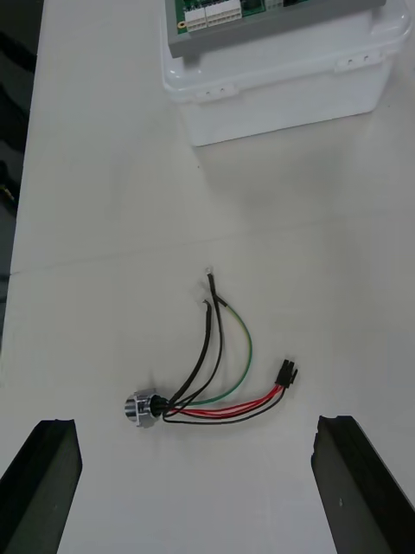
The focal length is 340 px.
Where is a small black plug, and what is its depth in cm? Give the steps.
Pixel: (287, 374)
Opposite edges: (282, 386), (292, 362)
Size in pixels = √((292 - 282)² + (386 - 362)²) = 26 px
Real size ≈ 2.5 cm
Depth = focal length × real size / size in pixels = 340 × 2.5 / 26 = 32.7 cm
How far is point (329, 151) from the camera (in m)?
0.415
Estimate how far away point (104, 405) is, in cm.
35.8
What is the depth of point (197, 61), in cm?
33.7
